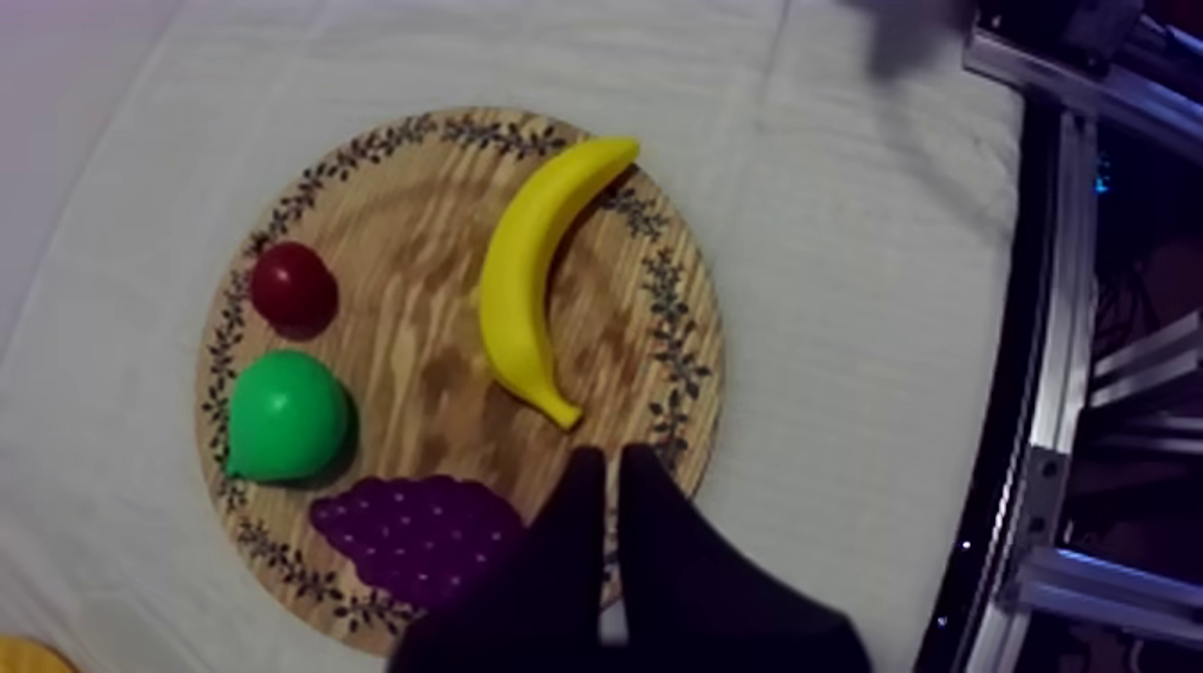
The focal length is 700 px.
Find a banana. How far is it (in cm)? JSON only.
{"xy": [570, 178], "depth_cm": 37.1}
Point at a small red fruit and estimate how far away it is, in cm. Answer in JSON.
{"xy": [294, 289], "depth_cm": 37.5}
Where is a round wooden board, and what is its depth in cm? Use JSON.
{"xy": [394, 206], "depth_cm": 42.7}
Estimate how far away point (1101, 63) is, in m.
0.326
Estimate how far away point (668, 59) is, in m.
0.423
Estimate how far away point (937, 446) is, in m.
0.326
